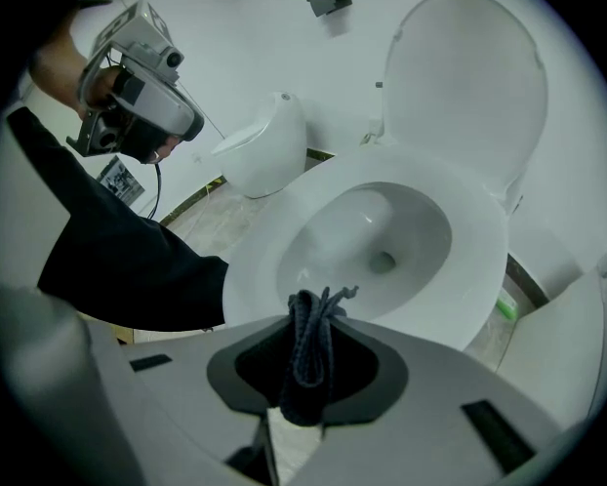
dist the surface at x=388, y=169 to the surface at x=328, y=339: 0.316 m
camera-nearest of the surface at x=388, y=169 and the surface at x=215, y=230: The surface at x=388, y=169
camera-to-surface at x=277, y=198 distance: 0.255 m
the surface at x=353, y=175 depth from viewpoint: 0.275 m
